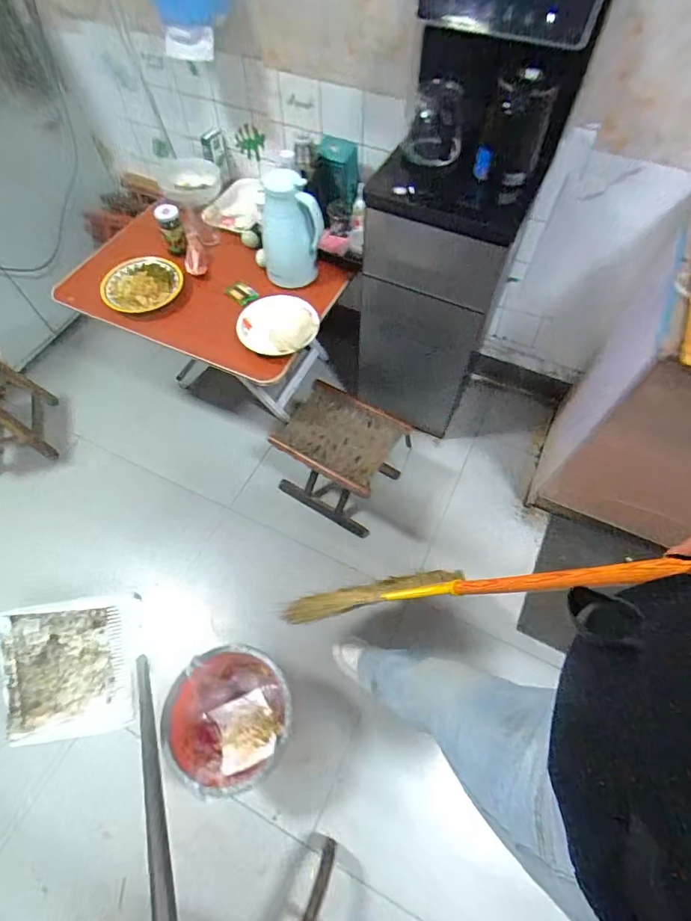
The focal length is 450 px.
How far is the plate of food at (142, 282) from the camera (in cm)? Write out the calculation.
Opposite edges: (99, 286), (183, 286)
Real size ~ 21.1 cm
Size in pixels = 183 - 99 = 84 px
Distance = focal length * real size / size in pixels = 450 * 21.1 / 84 = 113.0 cm
